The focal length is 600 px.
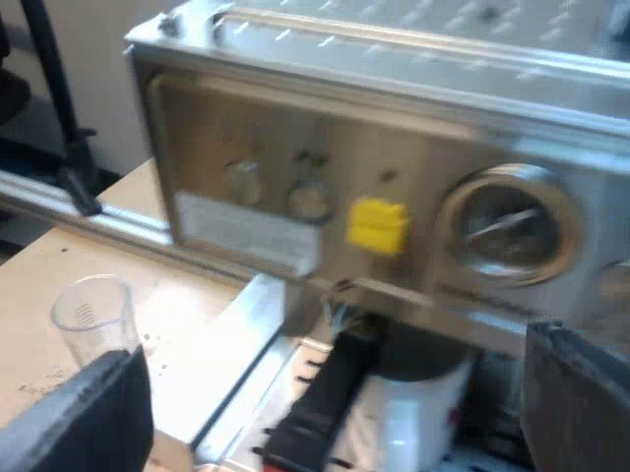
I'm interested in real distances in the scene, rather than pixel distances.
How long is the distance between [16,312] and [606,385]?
0.60 meters

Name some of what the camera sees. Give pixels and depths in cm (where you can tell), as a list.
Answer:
- empty measuring glass [94, 315]
- wooden table [39, 265]: 63.7 cm

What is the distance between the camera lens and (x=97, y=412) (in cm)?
8.9

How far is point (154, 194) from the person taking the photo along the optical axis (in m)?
0.74

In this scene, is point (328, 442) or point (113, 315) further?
point (113, 315)

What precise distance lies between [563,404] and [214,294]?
52.5 cm

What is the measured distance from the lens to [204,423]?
42.6 centimetres

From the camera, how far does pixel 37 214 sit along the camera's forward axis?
2.374 feet

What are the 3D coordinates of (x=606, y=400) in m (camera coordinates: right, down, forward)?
(0.040, 0.022, 0.086)

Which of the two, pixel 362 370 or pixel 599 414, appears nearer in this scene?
pixel 599 414

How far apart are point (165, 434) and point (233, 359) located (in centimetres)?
7.7

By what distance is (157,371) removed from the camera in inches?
20.61

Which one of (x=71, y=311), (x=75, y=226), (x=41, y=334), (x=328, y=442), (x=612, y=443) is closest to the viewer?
(x=612, y=443)

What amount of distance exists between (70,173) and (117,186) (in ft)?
0.19

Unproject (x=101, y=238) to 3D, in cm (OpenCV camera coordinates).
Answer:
(-24.5, -0.9, 66.7)

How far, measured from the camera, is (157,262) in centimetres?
63.7

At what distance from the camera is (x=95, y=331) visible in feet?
1.48

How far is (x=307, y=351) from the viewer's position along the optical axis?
1.612 feet
